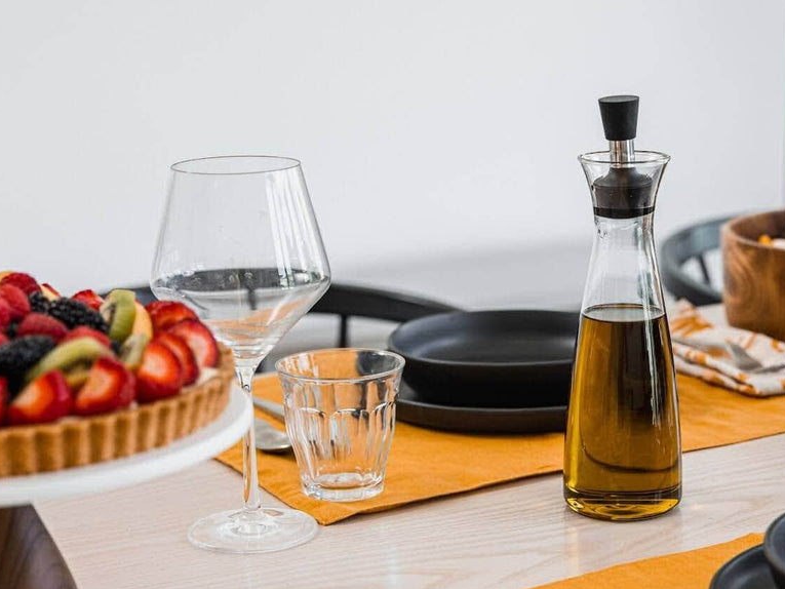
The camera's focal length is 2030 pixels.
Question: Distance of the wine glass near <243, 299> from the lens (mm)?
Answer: 1290 millimeters

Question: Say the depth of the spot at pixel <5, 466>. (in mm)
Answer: 1070 millimeters

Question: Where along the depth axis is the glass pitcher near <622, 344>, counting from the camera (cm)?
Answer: 131.0 centimeters

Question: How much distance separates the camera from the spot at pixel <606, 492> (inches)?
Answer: 52.4 inches

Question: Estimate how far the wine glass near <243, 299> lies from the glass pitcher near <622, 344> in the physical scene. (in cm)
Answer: 24.5 centimeters

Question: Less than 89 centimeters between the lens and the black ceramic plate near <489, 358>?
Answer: nope

